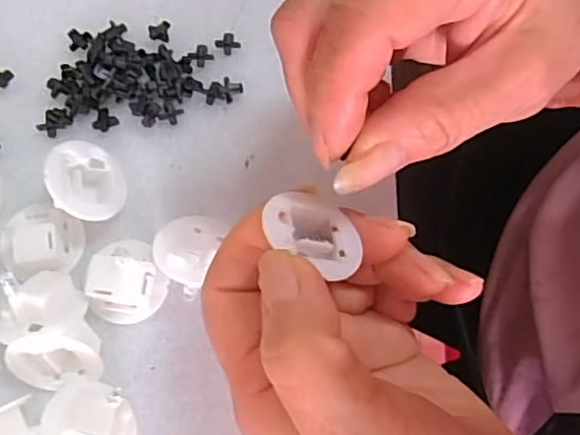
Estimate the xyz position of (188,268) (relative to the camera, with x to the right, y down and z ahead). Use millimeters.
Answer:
(-37, 18, 217)

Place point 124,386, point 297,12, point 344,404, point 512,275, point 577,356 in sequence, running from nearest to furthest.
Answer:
1. point 344,404
2. point 297,12
3. point 124,386
4. point 577,356
5. point 512,275

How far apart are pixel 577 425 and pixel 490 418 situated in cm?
5.9

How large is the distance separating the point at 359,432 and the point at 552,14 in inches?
4.93

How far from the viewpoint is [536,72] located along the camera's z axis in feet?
0.549

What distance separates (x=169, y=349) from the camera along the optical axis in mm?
229

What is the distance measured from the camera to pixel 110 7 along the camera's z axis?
27.0cm

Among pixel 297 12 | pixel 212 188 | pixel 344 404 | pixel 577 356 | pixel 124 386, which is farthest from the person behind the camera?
pixel 577 356

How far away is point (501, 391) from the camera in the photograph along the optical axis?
34.7 centimetres

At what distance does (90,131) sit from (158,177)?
0.037 metres

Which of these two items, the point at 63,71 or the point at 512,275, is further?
the point at 512,275

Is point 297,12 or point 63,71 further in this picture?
point 63,71

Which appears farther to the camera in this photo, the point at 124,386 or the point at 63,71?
the point at 63,71

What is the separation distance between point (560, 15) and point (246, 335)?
12.9 cm

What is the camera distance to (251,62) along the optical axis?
0.265 meters

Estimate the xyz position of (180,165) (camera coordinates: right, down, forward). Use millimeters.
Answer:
(-46, -22, 252)

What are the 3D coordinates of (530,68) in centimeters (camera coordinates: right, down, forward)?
(6.7, -4.2, 16.7)

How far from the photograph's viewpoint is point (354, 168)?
169mm

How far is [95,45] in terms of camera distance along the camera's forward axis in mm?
262

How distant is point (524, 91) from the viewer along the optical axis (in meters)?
0.169

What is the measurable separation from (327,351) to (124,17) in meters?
0.191

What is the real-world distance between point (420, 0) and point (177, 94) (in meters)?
0.137

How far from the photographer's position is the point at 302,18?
16.5cm
